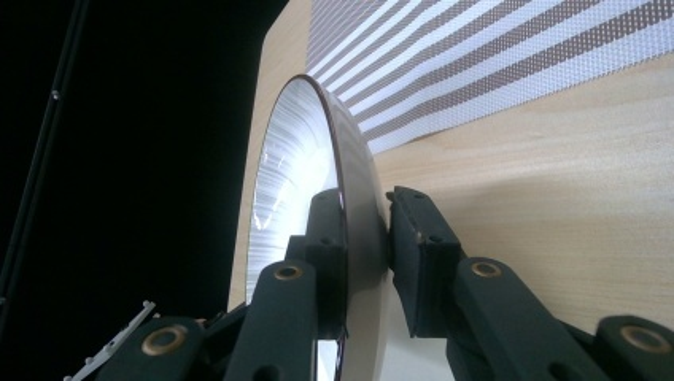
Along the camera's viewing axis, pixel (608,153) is 153 millimeters out.
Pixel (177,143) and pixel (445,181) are 1203 millimeters apart.
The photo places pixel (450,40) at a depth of 246 millimeters.
